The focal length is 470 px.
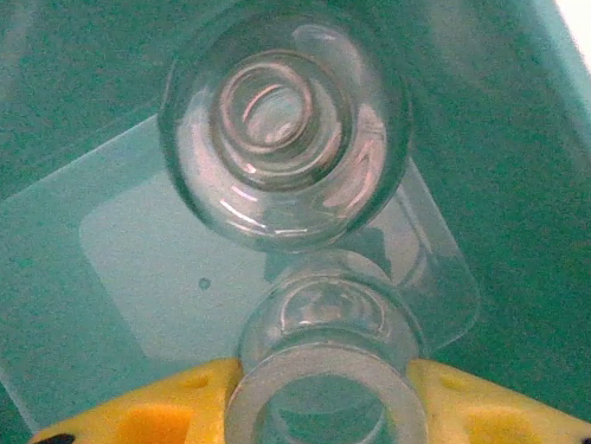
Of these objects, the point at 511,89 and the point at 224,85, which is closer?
the point at 511,89

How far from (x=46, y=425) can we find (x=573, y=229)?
22.2cm

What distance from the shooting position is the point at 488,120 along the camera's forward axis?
101mm

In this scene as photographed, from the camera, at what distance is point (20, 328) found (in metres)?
0.206

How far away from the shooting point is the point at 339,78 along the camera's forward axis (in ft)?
0.429

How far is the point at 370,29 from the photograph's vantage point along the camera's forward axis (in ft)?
0.445

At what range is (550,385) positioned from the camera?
0.127m

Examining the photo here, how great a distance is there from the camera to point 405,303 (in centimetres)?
19.2

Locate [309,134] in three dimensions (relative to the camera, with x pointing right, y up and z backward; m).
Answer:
(0.004, 0.024, -0.129)

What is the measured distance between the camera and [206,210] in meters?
0.144

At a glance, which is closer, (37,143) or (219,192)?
(219,192)

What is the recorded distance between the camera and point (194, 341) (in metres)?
0.200

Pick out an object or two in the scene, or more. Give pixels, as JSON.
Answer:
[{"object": "small glass beaker", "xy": [323, 321]}]

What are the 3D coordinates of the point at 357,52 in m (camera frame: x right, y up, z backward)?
(0.018, 0.049, -0.133)

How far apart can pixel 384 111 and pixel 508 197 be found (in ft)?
0.144

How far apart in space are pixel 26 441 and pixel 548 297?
0.216m

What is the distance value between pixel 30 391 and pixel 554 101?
0.228 m
